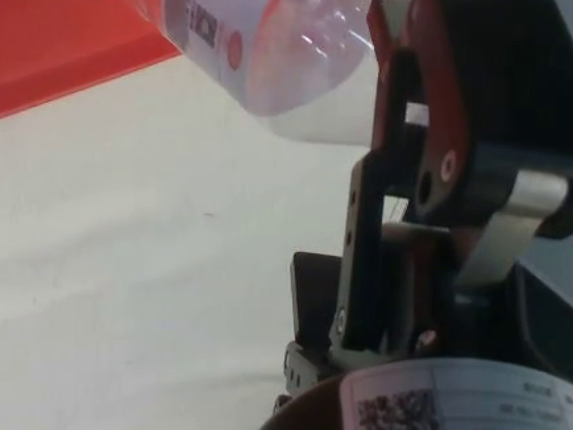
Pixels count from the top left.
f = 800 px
**which is deeper the bottle seen at (x=287, y=17) or the spot at pixel (x=235, y=173)
Tell me briefly.**
The spot at pixel (x=235, y=173), I'd say.

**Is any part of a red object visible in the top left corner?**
Yes, part of a red object is visible there.

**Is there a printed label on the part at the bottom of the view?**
Yes, there is a white printed label there.

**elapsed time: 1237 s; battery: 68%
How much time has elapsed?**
1237 seconds have elapsed.

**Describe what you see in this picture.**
A black gripper with a white label on it is in front of a white surface, with a clear plastic bottle and a red object near the top.

**Quick one: depth of the spot at pixel (x=165, y=53)? (in cm) Answer in a sentence.**
The spot at pixel (x=165, y=53) sits about 44.3 centimetres away.

**Need depth of the spot at pixel (x=144, y=28) from the camera. (in cm) Tell me briefly.**
About 43.9 centimetres.

**How far away from the viewer does the spot at pixel (x=221, y=42) sit? (in cm) Answer in a sentence.**
It's 26.2 centimetres away.

